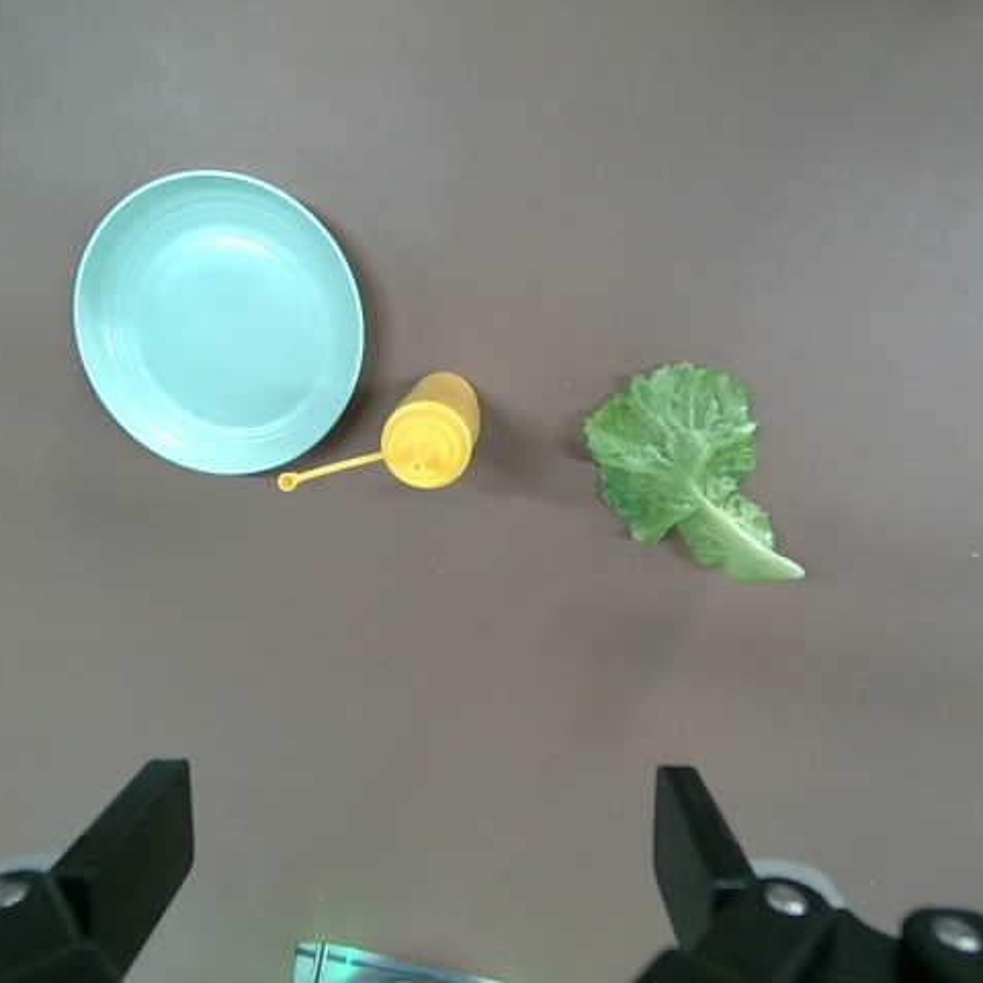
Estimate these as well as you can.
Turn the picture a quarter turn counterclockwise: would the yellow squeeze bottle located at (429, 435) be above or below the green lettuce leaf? below
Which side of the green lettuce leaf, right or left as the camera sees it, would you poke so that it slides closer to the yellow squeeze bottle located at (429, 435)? right
